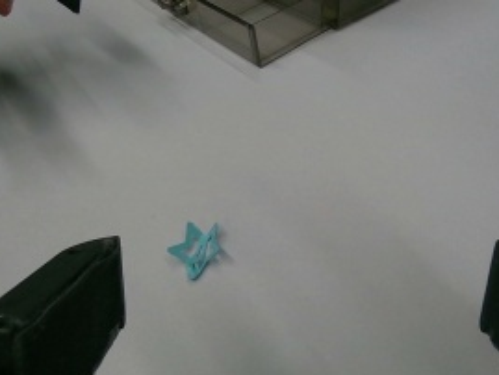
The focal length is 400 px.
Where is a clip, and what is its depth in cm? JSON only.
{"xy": [197, 247], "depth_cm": 19.4}
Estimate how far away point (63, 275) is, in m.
0.071
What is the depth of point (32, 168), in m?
0.250
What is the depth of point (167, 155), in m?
0.242
